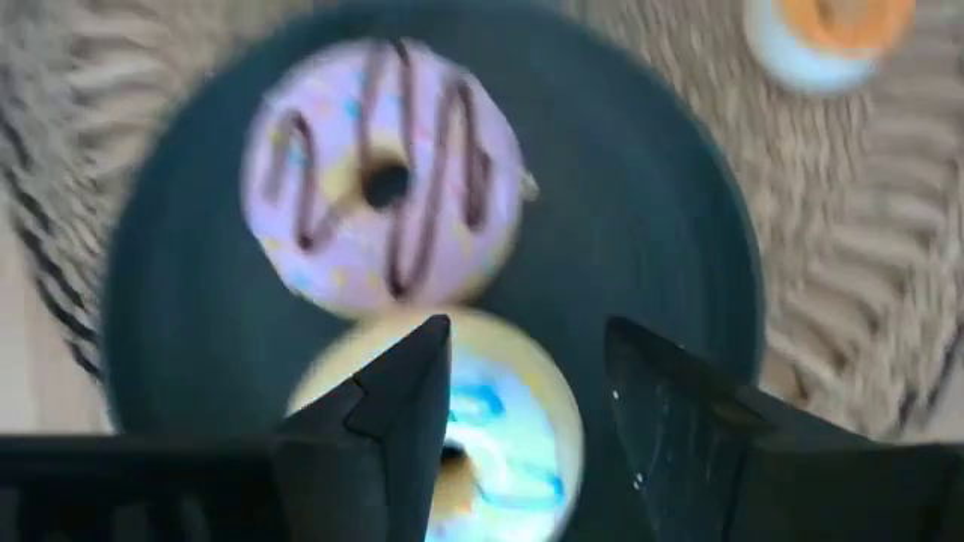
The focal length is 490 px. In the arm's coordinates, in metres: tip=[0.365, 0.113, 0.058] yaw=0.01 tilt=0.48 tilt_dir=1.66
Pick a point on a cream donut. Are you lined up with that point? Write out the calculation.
Cream donut: at (506, 490)
Where the gripper would land: (528, 349)
Gap right in the image ≈ -0.005 m
Gap up in the image ≈ -0.038 m
Image right, in the arm's axes = (cos(yaw), sin(yaw)) = (cos(0.01), sin(0.01)) = (1.000, 0.010)
Image up, in the arm's axes = (-sin(yaw), cos(yaw)) = (-0.010, 1.000)
Move = gap right × image right + gap up × image up = -0.005 × (1.000, 0.010) + (-0.038) × (-0.010, 1.000) = (-0.005, -0.038) m
Target = tip + move = (0.365, 0.113) + (-0.005, -0.038) = (0.360, 0.075) m
Distance to move = √((-0.005)² + (-0.038)²) = 0.038 m
Lined up (within 0.02 m)? 0.038 ≥ 0.02, so no
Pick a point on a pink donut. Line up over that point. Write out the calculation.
Pink donut: at (383, 175)
Where the gripper would land: (528, 349)
Gap right in the image ≈ -0.040 m
Gap up in the image ≈ 0.047 m
Image right, in the arm's axes = (cos(yaw), sin(yaw)) = (cos(0.01), sin(0.01)) = (1.000, 0.010)
Image up, in the arm's axes = (-sin(yaw), cos(yaw)) = (-0.010, 1.000)
Move = gap right × image right + gap up × image up = -0.040 × (1.000, 0.010) + 0.047 × (-0.010, 1.000) = (-0.040, 0.047) m
Target = tip + move = (0.365, 0.113) + (-0.040, 0.047) = (0.325, 0.160) m
Distance to move = √((-0.040)² + 0.047²) = 0.062 m
Lined up already (within 0.02 m)? 0.062 ≥ 0.02, so no
